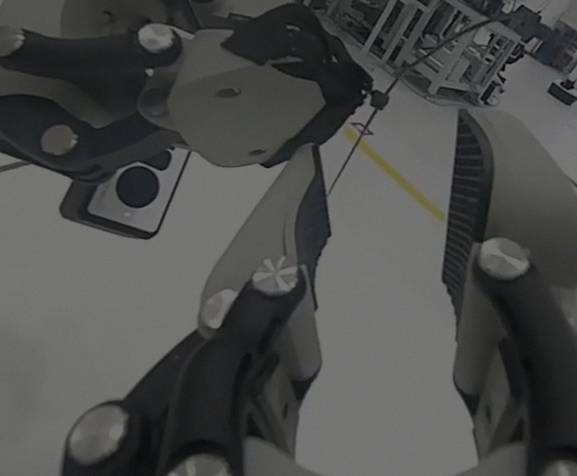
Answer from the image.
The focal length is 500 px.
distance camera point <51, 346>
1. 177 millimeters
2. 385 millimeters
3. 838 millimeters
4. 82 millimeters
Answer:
2
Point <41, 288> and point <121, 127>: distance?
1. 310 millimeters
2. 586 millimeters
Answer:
1
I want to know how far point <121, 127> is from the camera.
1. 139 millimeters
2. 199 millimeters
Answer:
1
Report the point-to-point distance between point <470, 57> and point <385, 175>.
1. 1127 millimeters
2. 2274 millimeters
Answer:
2
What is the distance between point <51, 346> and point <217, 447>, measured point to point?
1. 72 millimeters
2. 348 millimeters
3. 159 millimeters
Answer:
2
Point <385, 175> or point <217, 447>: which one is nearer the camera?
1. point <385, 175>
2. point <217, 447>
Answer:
2
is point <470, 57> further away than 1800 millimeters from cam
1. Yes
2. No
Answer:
1
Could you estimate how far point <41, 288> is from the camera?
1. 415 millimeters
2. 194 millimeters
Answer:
1
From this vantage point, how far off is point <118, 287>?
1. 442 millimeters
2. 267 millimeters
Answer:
1
